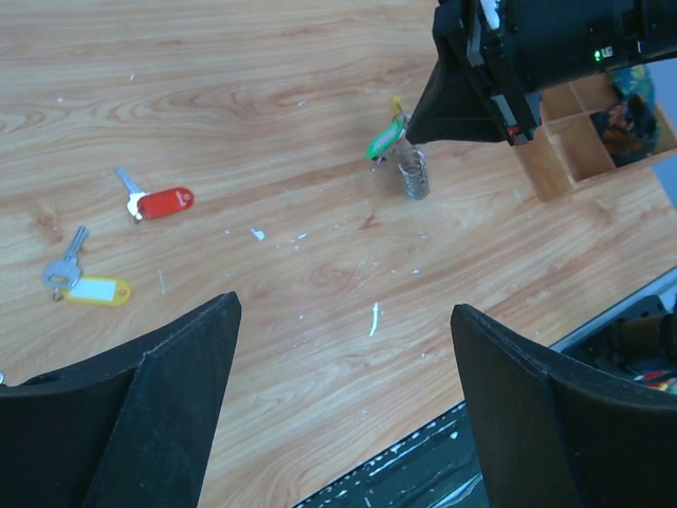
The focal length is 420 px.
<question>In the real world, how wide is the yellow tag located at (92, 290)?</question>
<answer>21mm</answer>
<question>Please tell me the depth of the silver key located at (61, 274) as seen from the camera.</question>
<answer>320mm</answer>
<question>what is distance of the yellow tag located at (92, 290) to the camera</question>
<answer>325mm</answer>
